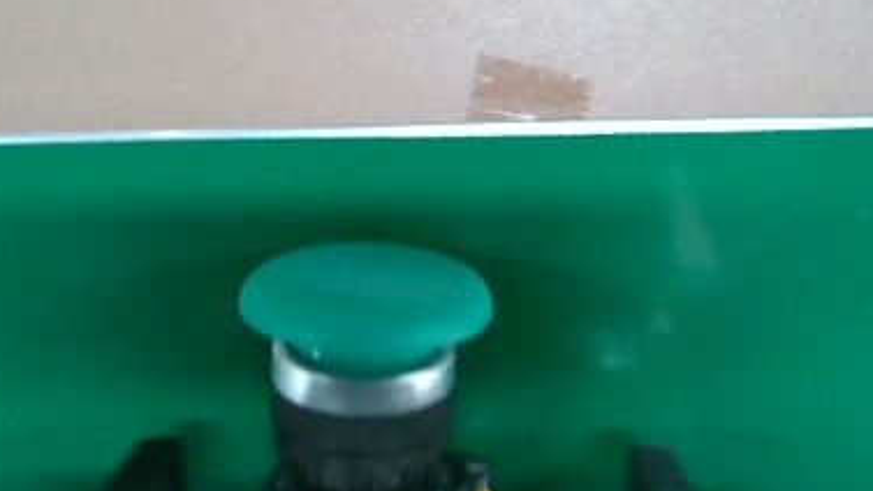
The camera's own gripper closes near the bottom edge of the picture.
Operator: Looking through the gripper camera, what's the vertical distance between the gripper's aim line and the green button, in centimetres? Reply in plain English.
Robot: Roughly 4.0 cm up.
